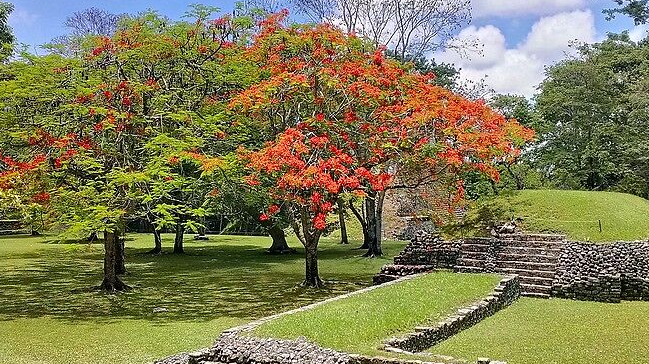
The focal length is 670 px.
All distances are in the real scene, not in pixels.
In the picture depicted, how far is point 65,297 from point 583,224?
45.1 ft

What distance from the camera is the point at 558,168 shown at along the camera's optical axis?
95.7ft

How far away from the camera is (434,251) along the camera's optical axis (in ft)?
60.1

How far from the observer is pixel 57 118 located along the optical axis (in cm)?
1627

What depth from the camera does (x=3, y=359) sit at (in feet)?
36.2

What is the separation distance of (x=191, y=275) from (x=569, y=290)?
11.4m

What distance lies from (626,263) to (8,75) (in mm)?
16655

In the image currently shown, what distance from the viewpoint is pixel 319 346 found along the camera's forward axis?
9.76m

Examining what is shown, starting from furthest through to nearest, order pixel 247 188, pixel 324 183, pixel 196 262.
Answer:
pixel 196 262 → pixel 247 188 → pixel 324 183

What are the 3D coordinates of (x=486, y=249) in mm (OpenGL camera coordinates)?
(4335, -1800, -17884)

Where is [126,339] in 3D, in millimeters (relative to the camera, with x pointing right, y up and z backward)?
(-3543, -2836, -12264)

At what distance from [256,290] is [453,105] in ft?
23.3

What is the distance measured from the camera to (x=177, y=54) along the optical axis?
55.0ft

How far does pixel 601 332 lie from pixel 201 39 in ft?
37.9

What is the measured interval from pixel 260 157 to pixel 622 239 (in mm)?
9392

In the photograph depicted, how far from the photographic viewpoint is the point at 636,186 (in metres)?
32.2

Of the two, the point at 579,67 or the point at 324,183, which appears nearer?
the point at 324,183

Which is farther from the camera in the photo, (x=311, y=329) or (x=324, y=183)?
(x=324, y=183)

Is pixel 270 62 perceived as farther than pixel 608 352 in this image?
Yes

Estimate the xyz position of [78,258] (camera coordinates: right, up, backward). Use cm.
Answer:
(-988, -306, -2754)

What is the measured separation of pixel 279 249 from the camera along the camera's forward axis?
28254mm

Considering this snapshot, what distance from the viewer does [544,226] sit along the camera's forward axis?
60.4 ft

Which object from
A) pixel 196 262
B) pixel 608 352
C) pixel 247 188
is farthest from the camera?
pixel 196 262
